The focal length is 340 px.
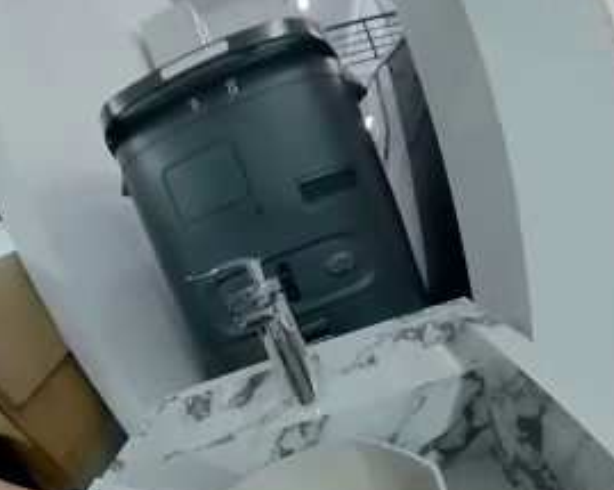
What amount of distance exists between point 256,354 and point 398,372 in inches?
19.01

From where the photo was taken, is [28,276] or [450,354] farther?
[28,276]

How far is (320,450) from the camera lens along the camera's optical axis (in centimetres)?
33.2

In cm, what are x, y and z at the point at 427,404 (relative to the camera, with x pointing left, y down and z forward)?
(-13.3, 16.5, 33.1)

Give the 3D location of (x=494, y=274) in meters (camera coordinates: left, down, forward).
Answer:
(-0.305, 0.032, 0.534)

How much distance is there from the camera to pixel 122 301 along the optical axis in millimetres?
846

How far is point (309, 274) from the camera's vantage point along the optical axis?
0.760 metres

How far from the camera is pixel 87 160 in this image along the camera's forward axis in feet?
3.099

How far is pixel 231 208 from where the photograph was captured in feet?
2.467

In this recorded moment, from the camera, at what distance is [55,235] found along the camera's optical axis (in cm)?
72.1

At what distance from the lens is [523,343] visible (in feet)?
0.884

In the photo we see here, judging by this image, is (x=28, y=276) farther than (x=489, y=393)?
Yes

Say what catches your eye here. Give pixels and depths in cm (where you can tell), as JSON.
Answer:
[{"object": "marble sink", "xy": [503, 443], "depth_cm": 29.1}, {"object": "tap", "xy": [263, 322]}]

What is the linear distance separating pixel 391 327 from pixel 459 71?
362mm

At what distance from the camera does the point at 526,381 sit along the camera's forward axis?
225 mm

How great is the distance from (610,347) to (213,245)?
76.9 centimetres

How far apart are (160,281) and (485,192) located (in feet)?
3.003
